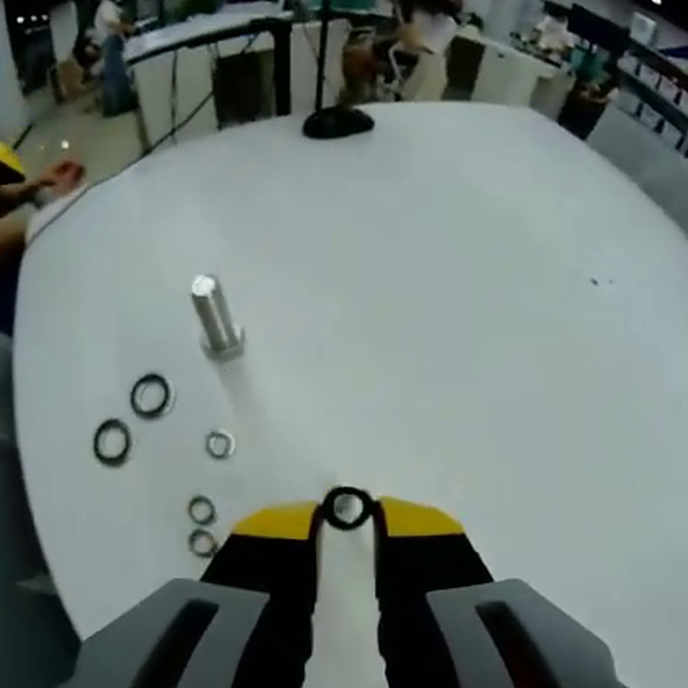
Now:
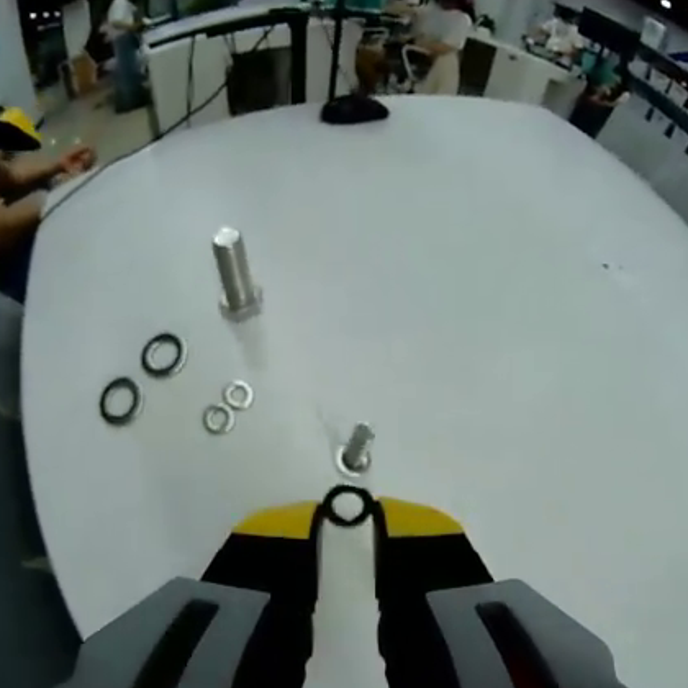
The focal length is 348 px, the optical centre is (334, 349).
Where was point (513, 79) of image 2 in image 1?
[502, 78]
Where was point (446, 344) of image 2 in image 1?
[428, 380]
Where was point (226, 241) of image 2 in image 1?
[204, 290]
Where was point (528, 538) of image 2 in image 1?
[506, 566]
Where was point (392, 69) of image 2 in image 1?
[379, 70]
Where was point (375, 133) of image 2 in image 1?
[361, 148]
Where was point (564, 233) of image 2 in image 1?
[552, 250]
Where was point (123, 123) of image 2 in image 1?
[111, 128]
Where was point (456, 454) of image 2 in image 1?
[436, 490]
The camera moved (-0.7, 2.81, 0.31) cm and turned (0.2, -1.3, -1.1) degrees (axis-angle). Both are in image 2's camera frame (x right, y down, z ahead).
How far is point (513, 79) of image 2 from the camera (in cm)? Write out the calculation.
Match in image 1: (502, 78)
Lens distortion: too large to triangulate
Depth by eye ≈ 197.4 cm
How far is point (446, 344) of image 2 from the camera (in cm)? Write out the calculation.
Match in image 1: (428, 380)
Lens distortion: small
Corrected for the turn = (428, 380) rotated by (-0.2, 1.3, 1.1) degrees = (436, 383)
Parallax in y = 383 - 344 = 39 px
Pixels from centre = 383 - 349 = 34 px
Depth = (focal length × move down - pixels from centre × move ahead) / parallax = (348 × 2.81 - 34 × 0.31) / 39 = (977.88 - 10.54) / 39 = 967.34 / 39 = 24.8 cm
